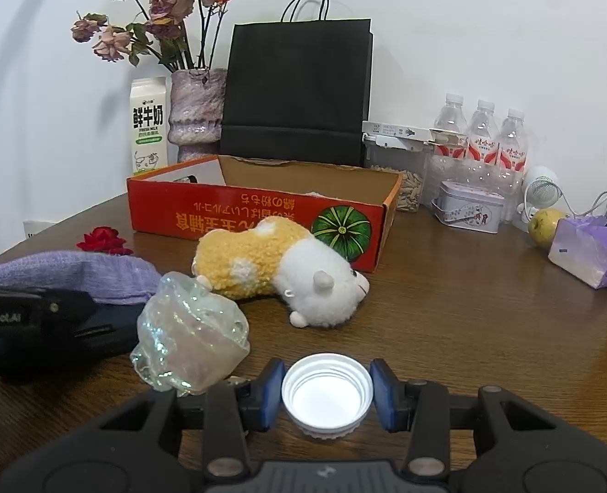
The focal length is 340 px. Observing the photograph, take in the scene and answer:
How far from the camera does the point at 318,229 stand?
0.334 meters

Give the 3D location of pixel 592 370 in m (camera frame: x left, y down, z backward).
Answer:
(-0.239, 0.095, -0.193)

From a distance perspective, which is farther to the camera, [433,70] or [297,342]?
[433,70]

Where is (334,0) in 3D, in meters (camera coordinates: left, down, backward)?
(-0.050, -0.497, -0.552)

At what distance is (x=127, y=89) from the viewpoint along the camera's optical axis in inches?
28.51

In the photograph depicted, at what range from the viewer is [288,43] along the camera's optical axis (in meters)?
0.511

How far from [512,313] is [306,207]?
22.4cm

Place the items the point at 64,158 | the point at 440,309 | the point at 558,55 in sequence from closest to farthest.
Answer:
the point at 440,309 → the point at 558,55 → the point at 64,158

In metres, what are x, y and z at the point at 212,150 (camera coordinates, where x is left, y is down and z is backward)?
(0.174, -0.186, -0.626)

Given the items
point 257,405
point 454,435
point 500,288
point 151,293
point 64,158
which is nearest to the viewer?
point 257,405

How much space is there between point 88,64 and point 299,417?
1047 millimetres

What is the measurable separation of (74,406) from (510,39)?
2.629 ft

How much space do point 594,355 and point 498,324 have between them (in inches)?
4.09

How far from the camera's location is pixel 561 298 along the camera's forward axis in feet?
1.003

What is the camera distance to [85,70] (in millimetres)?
730

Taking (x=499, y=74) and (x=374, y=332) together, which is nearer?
(x=374, y=332)

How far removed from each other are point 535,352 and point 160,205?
42.1 centimetres

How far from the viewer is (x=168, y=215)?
1.286 feet

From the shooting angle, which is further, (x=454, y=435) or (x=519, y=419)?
(x=454, y=435)

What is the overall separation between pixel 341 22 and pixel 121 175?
2.180 ft

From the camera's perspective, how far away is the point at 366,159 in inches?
22.00

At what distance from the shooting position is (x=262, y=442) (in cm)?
15.1

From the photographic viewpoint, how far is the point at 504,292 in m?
0.314
